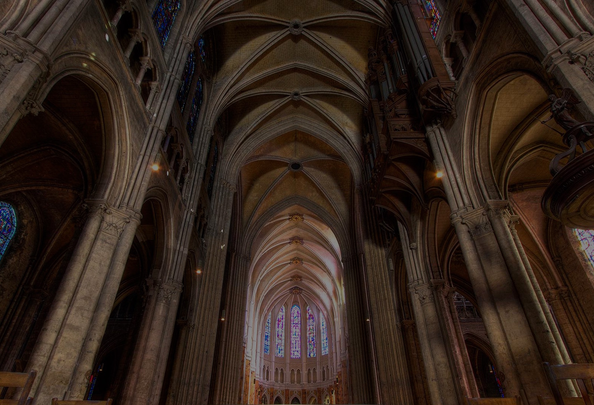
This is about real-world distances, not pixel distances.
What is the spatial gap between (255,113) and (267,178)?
15.1 ft

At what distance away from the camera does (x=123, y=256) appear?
7.67 m

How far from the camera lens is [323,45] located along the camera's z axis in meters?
17.4

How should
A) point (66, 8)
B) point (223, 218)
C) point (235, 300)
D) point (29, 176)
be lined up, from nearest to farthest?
1. point (66, 8)
2. point (29, 176)
3. point (223, 218)
4. point (235, 300)

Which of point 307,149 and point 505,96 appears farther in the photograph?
point 307,149

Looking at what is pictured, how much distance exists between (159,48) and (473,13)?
26.3 ft

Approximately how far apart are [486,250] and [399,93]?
512cm

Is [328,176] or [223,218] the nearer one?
[223,218]

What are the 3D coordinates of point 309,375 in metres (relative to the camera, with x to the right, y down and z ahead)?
(1.23, 16.83, 36.24)

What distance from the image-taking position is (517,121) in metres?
9.19

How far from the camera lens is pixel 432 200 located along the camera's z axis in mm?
11083

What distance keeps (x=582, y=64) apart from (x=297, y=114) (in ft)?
54.4

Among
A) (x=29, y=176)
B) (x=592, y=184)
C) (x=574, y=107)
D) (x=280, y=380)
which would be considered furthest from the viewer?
(x=280, y=380)

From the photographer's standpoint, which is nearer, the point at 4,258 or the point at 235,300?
the point at 4,258

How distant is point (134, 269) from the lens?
17707 mm

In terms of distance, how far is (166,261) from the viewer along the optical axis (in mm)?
11201

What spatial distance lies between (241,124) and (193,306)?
32.7ft

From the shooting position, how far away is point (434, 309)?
11.2 metres

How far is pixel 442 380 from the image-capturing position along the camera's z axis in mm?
10136

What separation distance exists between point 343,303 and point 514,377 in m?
23.4

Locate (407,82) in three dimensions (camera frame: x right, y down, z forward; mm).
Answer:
(3108, -3357, 10754)

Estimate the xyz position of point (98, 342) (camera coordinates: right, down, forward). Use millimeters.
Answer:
(-3603, 2557, 6774)

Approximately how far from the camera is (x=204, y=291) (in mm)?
14699
